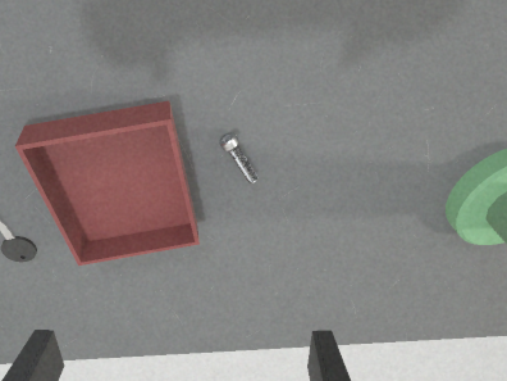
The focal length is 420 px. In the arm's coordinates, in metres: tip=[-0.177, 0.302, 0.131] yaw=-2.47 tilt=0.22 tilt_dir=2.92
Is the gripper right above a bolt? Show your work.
Bolt: at (238, 155)
Where the gripper would land: (171, 134)
Offset right in the picture ≈ 0.043 m
Offset up in the picture ≈ -0.028 m
Picture right, in the arm's axes = (cos(yaw), sin(yaw)) = (cos(-2.47), sin(-2.47)) = (-0.783, -0.622)
Picture up, in the arm's axes = (-sin(yaw), cos(yaw)) = (0.622, -0.783)
Move = offset right × picture right + offset up × picture up = 0.043 × (-0.783, -0.622) + (-0.028) × (0.622, -0.783) = (-0.051, -0.005) m
New position = tip + move = (-0.177, 0.302) + (-0.051, -0.005) = (-0.228, 0.297) m
Length of the move = √((-0.051)² + (-0.005)²) = 0.051 m
Lined up (within 0.02 m)? 0.051 ≥ 0.02, so no
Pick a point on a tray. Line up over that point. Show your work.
Tray: at (113, 181)
Where the gripper would land: (171, 134)
Offset right in the picture ≈ -0.043 m
Offset up in the picture ≈ -0.045 m
Picture right, in the arm's axes = (cos(yaw), sin(yaw)) = (cos(-2.47), sin(-2.47)) = (-0.783, -0.622)
Picture up, in the arm's axes = (-sin(yaw), cos(yaw)) = (0.622, -0.783)
Move = offset right × picture right + offset up × picture up = -0.043 × (-0.783, -0.622) + (-0.045) × (0.622, -0.783) = (0.006, 0.062) m
New position = tip + move = (-0.177, 0.302) + (0.006, 0.062) = (-0.171, 0.364) m
Length of the move = √(0.006² + 0.062²) = 0.062 m
Already lined up (within 0.02 m)? 0.062 ≥ 0.02, so no
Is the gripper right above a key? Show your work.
Key: at (12, 241)
Where the gripper would land: (171, 134)
Offset right in the picture ≈ -0.126 m
Offset up in the picture ≈ -0.091 m
Picture right, in the arm's axes = (cos(yaw), sin(yaw)) = (cos(-2.47), sin(-2.47)) = (-0.783, -0.622)
Picture up, in the arm's axes = (-sin(yaw), cos(yaw)) = (0.622, -0.783)
Move = offset right × picture right + offset up × picture up = -0.126 × (-0.783, -0.622) + (-0.091) × (0.622, -0.783) = (0.042, 0.150) m
New position = tip + move = (-0.177, 0.302) + (0.042, 0.150) = (-0.135, 0.452) m
Length of the move = √(0.042² + 0.150²) = 0.156 m
Lined up (within 0.02 m)? 0.156 ≥ 0.02, so no
